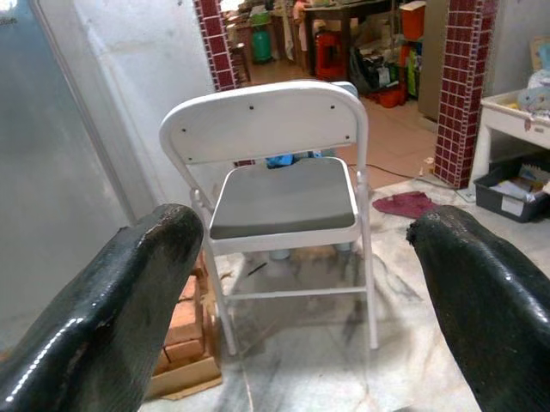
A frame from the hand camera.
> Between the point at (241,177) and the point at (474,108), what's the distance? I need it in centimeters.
97.9 cm
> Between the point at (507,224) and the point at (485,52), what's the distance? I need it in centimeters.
64.0 cm
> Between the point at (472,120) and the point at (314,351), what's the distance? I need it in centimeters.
109.1 cm
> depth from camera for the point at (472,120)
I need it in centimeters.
139.4 cm
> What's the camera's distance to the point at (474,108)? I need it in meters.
1.369 m
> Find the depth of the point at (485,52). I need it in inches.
49.7 in
